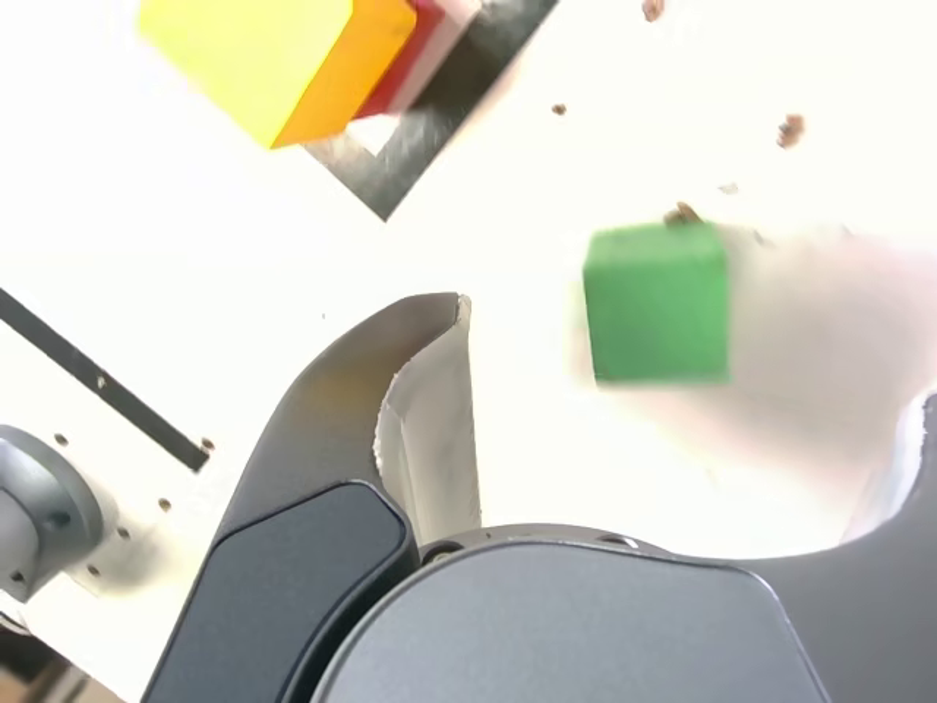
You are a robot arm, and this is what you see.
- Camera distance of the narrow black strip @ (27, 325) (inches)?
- Roughly 11.6 inches.
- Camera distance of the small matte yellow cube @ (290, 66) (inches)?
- Roughly 4.9 inches.
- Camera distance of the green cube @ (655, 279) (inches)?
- Roughly 6.4 inches.
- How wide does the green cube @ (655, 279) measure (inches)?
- Somewhere near 1.6 inches.
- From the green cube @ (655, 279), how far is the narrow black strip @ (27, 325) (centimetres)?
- About 31.2 centimetres.
